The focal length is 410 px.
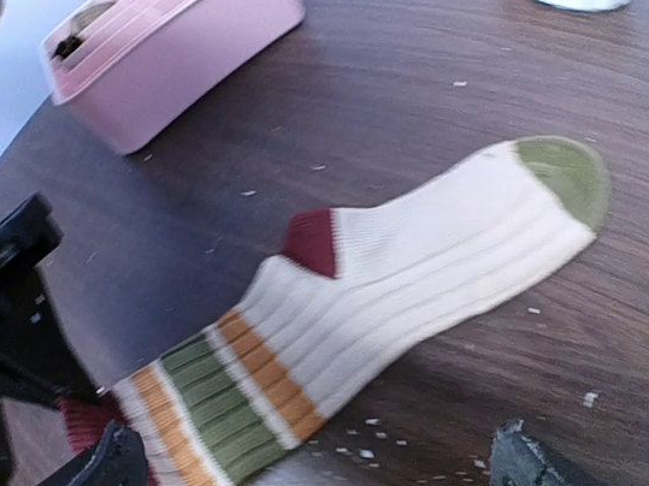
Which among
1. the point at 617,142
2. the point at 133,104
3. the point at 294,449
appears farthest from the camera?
the point at 133,104

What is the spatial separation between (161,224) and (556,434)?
26.6 cm

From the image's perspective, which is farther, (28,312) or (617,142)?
(617,142)

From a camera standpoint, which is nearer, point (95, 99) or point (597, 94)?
point (597, 94)

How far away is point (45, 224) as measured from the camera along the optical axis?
6.36 inches

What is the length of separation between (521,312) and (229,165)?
0.685ft

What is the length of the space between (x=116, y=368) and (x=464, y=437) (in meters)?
0.202

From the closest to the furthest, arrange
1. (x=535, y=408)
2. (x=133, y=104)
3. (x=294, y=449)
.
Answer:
(x=535, y=408) → (x=294, y=449) → (x=133, y=104)

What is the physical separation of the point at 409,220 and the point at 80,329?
23.2 centimetres

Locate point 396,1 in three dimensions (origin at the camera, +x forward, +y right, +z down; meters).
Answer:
(0.326, 0.068, -0.221)

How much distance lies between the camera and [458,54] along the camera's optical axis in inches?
10.52

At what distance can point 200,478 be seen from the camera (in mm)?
168

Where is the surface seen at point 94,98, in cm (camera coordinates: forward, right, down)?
(26.3, -17.4, -11.0)

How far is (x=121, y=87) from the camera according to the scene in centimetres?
27.3

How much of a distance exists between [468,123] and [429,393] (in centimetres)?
16.0

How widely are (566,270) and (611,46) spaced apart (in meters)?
0.196

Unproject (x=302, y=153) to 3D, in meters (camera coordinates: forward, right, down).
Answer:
(0.261, -0.014, -0.058)

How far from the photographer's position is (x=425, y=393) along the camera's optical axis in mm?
169

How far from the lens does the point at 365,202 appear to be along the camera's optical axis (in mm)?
228

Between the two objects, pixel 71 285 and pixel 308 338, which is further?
pixel 71 285

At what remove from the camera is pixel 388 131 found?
0.817ft

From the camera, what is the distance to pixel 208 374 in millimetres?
196

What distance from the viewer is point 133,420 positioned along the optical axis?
0.608ft
